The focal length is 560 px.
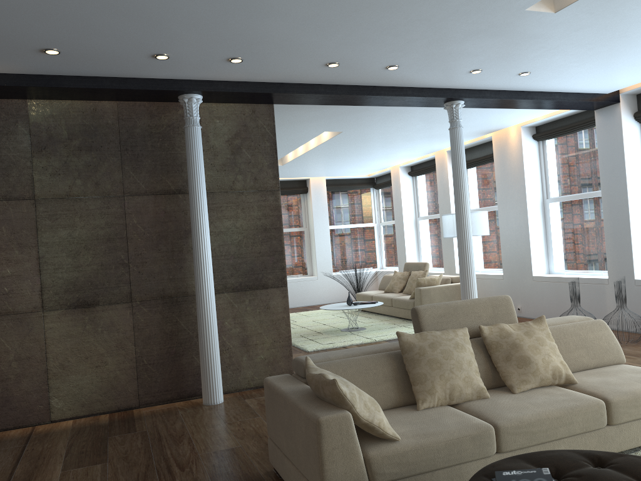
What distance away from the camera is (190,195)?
17.1ft

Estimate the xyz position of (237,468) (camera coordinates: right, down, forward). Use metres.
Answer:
(-0.54, 1.47, 3.60)

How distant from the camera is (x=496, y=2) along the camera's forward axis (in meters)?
3.88

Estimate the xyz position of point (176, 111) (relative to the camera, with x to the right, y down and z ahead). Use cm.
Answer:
(-141, -127, 543)

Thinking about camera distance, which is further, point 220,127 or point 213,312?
point 220,127

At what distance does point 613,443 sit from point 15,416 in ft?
15.3

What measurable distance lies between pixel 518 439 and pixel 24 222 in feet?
14.3

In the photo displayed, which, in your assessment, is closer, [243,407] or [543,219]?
[243,407]

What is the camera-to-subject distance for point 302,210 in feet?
44.0

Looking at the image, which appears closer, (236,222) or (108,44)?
(108,44)

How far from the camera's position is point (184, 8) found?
11.8ft

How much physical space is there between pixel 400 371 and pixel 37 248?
3.47 metres

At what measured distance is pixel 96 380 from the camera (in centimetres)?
509

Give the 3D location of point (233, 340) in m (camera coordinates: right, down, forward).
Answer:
(-0.87, 1.00, 5.55)

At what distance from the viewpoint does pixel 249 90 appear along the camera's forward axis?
17.3 feet

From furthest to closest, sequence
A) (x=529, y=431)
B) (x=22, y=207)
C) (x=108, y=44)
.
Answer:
(x=22, y=207) > (x=108, y=44) > (x=529, y=431)

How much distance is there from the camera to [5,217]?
4881 millimetres

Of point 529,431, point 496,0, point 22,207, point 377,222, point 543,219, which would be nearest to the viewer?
point 529,431

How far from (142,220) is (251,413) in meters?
2.06

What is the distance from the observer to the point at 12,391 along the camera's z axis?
4.85m

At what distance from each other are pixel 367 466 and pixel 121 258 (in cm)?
340

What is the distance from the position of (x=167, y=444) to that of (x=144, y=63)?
3019 millimetres

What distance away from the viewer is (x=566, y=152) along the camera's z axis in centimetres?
829
